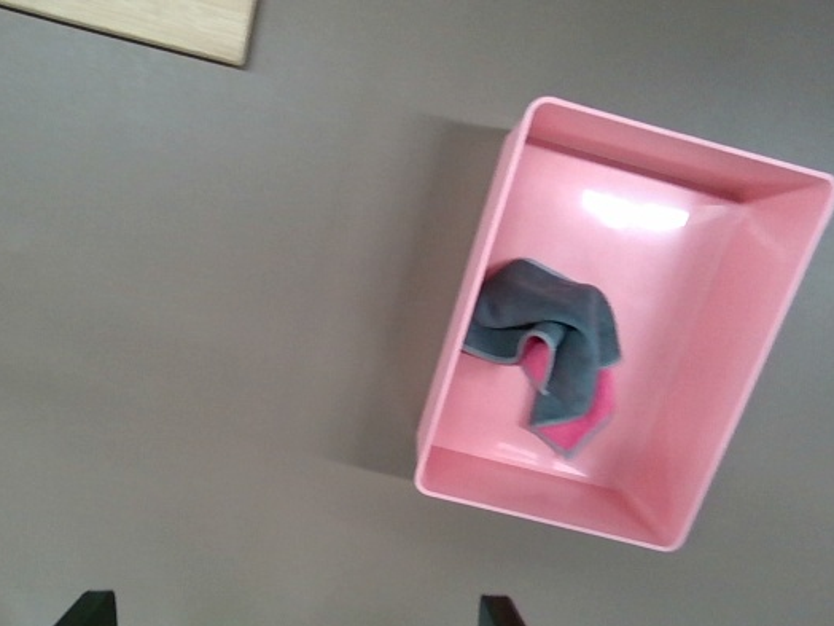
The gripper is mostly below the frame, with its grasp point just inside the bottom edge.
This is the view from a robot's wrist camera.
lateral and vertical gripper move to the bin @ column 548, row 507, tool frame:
right: 19.5cm / down: 9.3cm
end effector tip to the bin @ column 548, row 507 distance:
43.1cm
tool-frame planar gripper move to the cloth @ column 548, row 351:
right: 18.6cm / up: 4.7cm
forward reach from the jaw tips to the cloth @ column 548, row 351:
36.0cm
